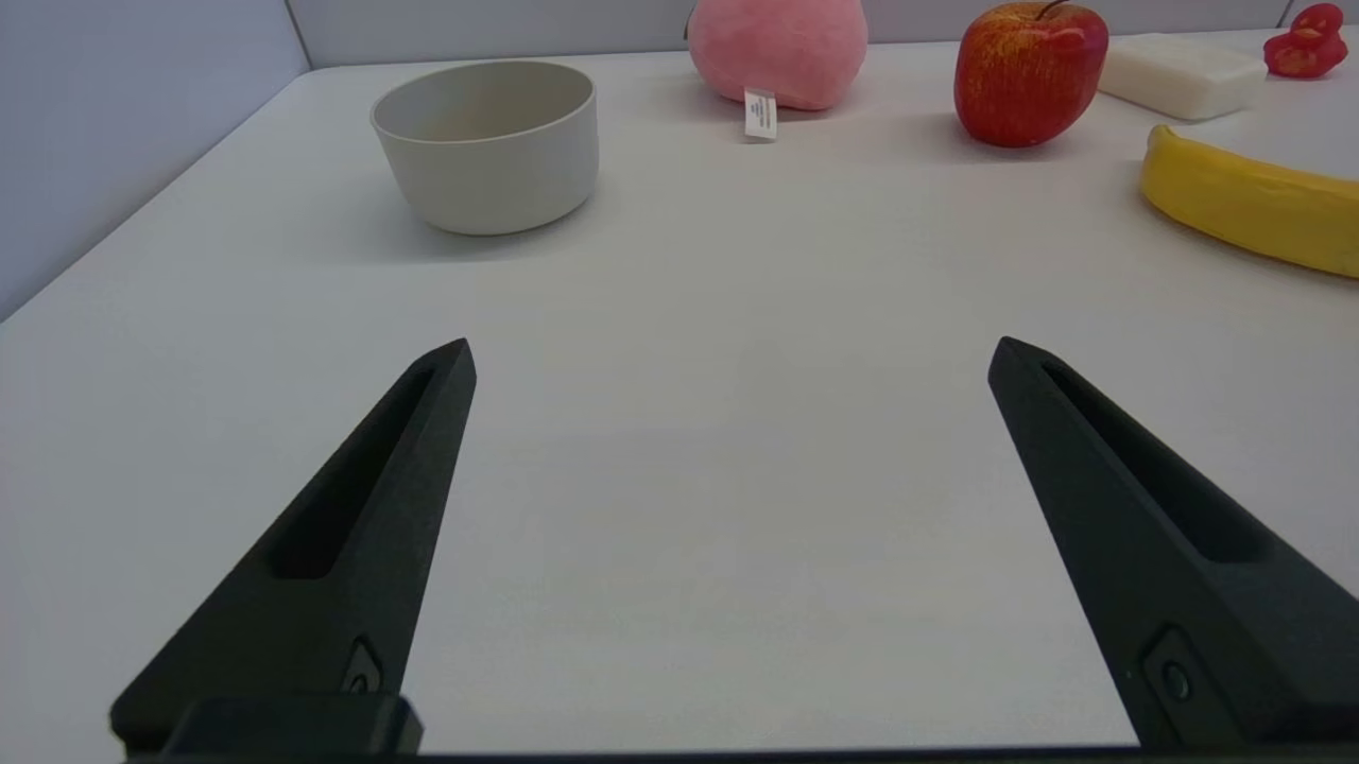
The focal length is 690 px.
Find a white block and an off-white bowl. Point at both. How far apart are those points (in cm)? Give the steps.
White block: at (1196, 81), depth ~ 41.1 cm
Off-white bowl: at (479, 173), depth ~ 31.1 cm
Difference in the image plane ~ 41.5 cm
Depth difference = 41.1 - 31.1 = 10.0 cm
Total distance = sqrt(difference in the image plane**2 + depth difference**2) = sqrt(41.5**2 + 10.0**2) = 42.7 cm
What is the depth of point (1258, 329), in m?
0.272
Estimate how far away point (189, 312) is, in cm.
31.6
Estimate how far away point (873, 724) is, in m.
0.169
